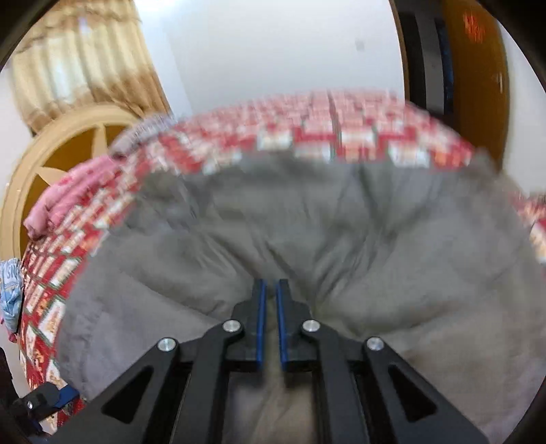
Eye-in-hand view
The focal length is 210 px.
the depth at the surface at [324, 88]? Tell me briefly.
Measured from the camera, the surface at [324, 88] is 1.604 metres away.
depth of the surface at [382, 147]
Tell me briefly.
The distance between the lens and the surface at [382, 147] is 0.303 metres.
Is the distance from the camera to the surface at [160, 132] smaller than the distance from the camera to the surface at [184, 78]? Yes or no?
yes
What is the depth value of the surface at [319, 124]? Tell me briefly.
The surface at [319, 124] has a depth from the camera of 0.452 metres.
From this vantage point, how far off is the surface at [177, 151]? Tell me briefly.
From the viewpoint of this photo, the surface at [177, 151] is 0.592 metres away.
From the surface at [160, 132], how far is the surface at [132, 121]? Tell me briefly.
Straight-line distance, the surface at [160, 132] to the surface at [132, 121]: 0.508 metres.
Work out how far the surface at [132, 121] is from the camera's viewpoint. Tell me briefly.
The distance from the camera to the surface at [132, 121] is 1.293 metres.
